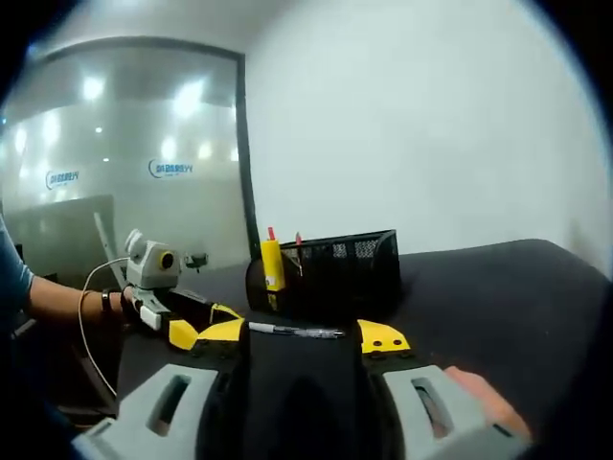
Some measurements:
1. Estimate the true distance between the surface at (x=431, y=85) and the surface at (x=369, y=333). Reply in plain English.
Somewhere around 27.2 inches.
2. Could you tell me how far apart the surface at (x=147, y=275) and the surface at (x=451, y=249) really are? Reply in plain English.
That's roughly 26.3 inches.
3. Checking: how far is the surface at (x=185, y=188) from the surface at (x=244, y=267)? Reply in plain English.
19.9 inches or so.
